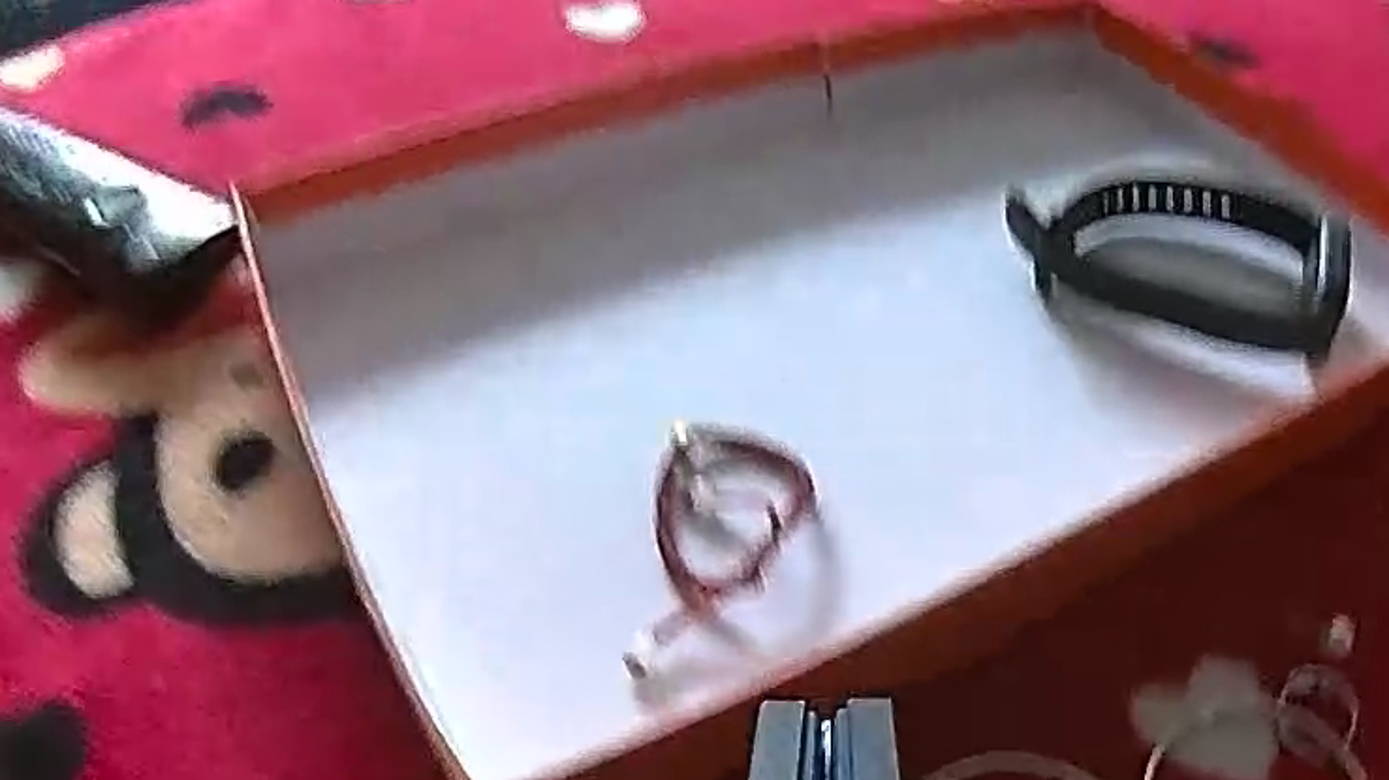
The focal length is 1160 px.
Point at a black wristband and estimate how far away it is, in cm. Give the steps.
Location: (1061, 256)
Endpoints: (1003, 208), (1349, 292)
Span in pixels = sqrt((1349 - 1003)^2 + (292 - 208)^2) = 356 px
Physical span: about 9.6 cm
Distance = focal length * physical span / span in pixels = 1160 * 9.6 / 356 = 31.3 cm
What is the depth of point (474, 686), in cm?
20.6
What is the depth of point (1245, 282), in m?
0.323
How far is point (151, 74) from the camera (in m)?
0.370
